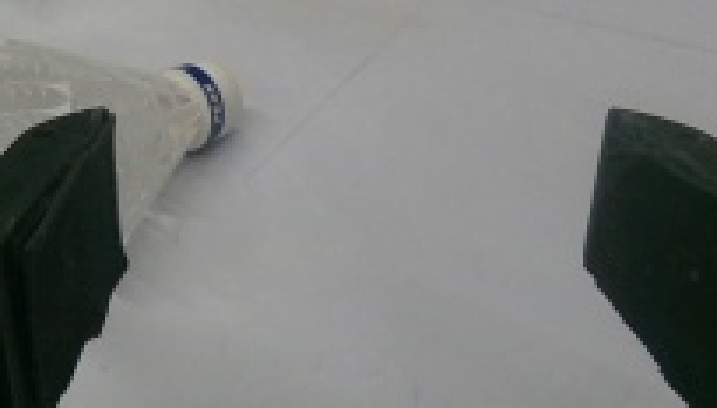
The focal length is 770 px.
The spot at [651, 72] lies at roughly 10.4 inches from the camera.
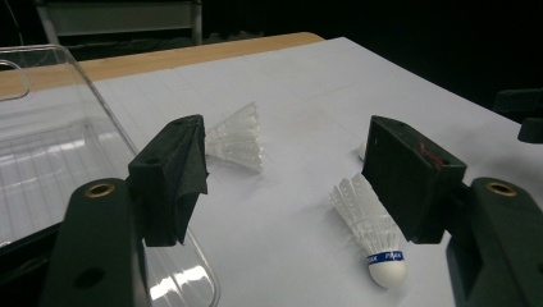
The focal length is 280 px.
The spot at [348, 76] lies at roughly 19.0 inches from the camera.
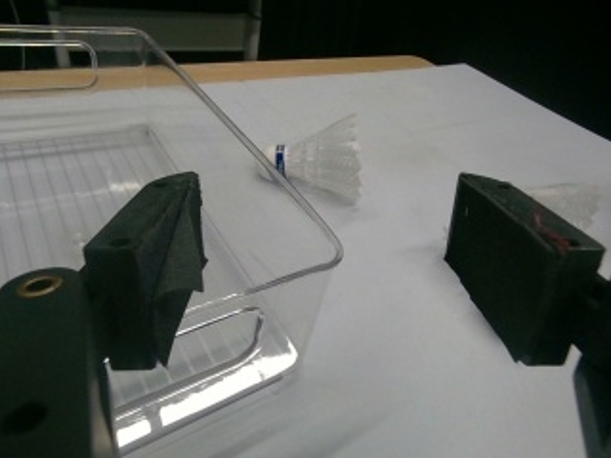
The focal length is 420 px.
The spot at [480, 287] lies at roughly 3.8 inches from the camera.
